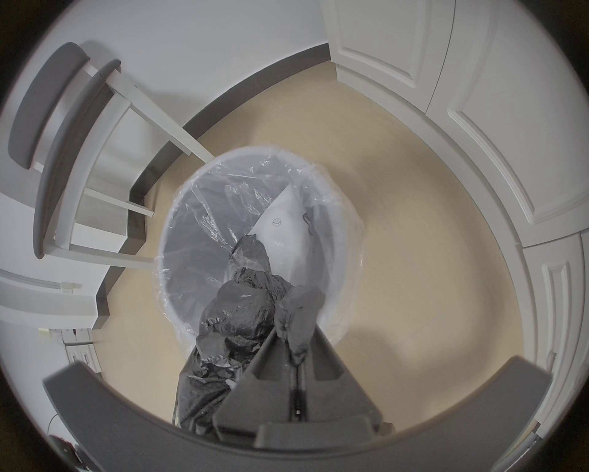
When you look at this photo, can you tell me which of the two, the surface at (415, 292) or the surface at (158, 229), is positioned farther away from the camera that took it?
the surface at (158, 229)
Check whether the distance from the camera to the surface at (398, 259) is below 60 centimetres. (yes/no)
yes
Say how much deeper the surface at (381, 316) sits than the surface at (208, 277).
8.0 centimetres
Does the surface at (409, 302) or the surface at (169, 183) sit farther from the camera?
the surface at (169, 183)
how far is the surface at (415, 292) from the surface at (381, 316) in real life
9.3 centimetres
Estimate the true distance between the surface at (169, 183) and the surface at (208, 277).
66.0 centimetres
